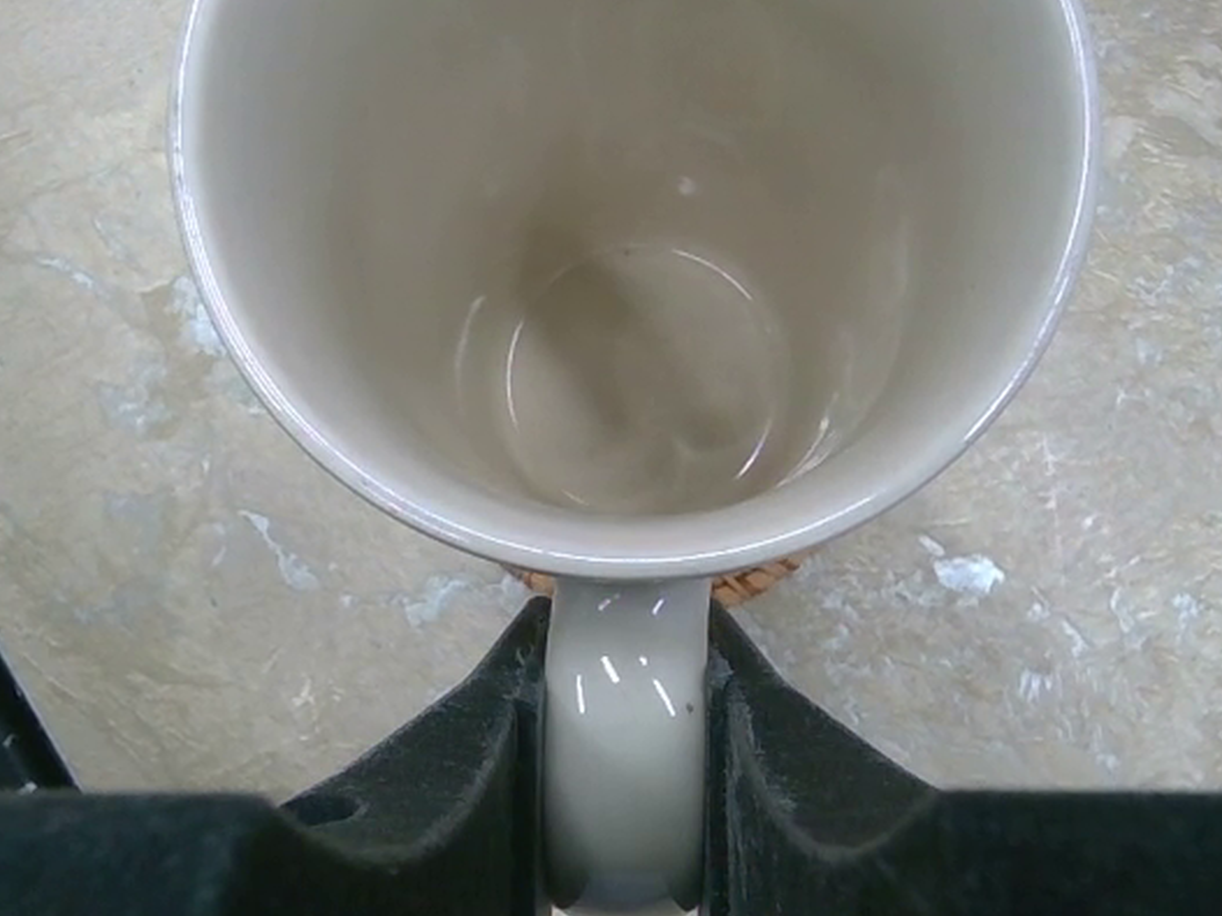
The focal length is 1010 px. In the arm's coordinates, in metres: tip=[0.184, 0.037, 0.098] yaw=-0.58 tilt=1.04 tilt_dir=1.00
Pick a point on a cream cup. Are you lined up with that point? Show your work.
Cream cup: pixel (631, 221)
Going straight down, the gripper lands at: (624, 618)
Offset right in the image ≈ 0.000 m
Offset up in the image ≈ 0.086 m
Image right, in the arm's axes = (cos(yaw), sin(yaw)) = (cos(-0.58), sin(-0.58)) = (0.836, -0.548)
Image up, in the arm's axes = (-sin(yaw), cos(yaw)) = (0.548, 0.836)
Move = offset right · image right + offset up · image up = 0.000 · (0.836, -0.548) + 0.086 · (0.548, 0.836) = (0.047, 0.072) m
Target = tip + move = (0.184, 0.037) + (0.047, 0.072) = (0.231, 0.109) m
Length of the move = √(0.047² + 0.072²) = 0.086 m
Lined up (within 0.02 m)? 0.086 ≥ 0.02, so no
